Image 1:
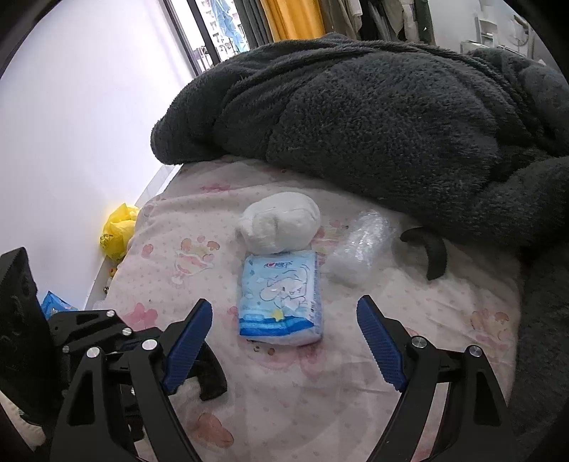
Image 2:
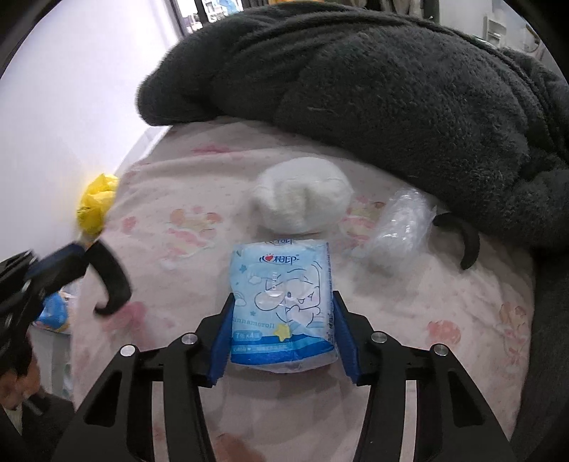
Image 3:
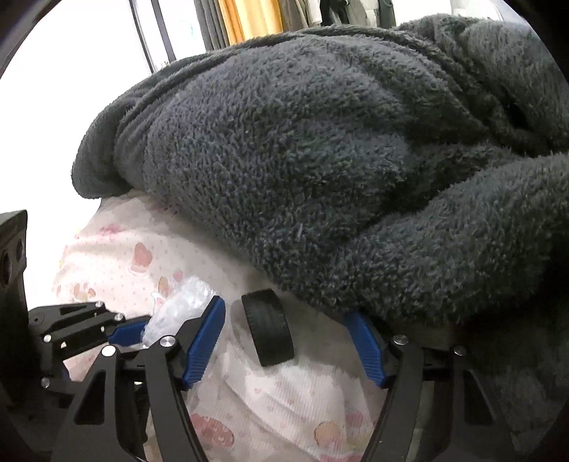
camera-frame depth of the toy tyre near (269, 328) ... 11.0 centimetres
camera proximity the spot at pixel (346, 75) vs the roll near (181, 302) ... The spot at pixel (346, 75)
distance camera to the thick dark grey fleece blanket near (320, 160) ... 9.6 centimetres
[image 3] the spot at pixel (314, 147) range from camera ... 9.7 centimetres
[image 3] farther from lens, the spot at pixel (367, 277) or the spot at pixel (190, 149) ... The spot at pixel (190, 149)
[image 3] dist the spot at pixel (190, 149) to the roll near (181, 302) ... 9.7 centimetres
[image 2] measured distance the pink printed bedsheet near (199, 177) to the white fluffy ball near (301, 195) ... 12.3 centimetres
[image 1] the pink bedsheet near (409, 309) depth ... 13.3 centimetres
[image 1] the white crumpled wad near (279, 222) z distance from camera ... 16.7 centimetres
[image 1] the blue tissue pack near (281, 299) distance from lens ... 14.8 centimetres
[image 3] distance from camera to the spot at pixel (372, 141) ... 9.3 centimetres
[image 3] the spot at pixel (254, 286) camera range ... 14.7 centimetres
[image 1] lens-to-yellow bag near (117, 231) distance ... 86.1 centimetres
